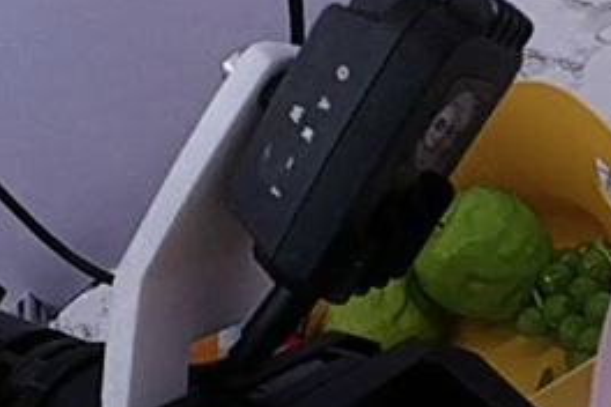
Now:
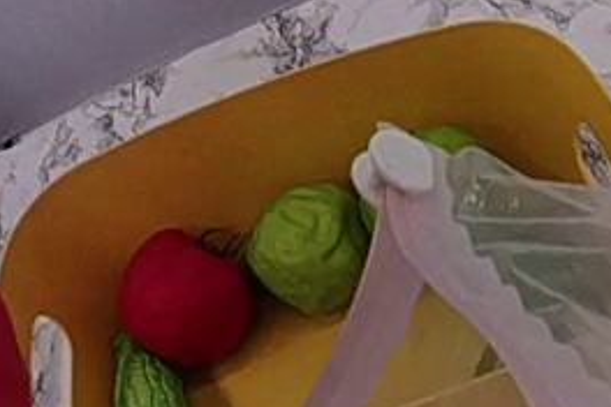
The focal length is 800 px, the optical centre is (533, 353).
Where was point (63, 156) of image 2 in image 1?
hidden
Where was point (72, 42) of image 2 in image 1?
[137, 180]
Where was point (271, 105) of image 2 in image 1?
hidden
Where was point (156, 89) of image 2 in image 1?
hidden
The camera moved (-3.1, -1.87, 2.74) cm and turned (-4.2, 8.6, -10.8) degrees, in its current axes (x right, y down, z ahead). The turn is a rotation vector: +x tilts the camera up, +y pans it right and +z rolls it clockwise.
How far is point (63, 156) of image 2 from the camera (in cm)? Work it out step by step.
Same point in image 1: hidden, so can't triangulate
Depth by eye ≈ 56.3 cm
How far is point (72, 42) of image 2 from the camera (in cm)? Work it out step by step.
Same point in image 1: (137, 180)
Lens distortion: too large to triangulate
Depth by eye ≈ 60.1 cm
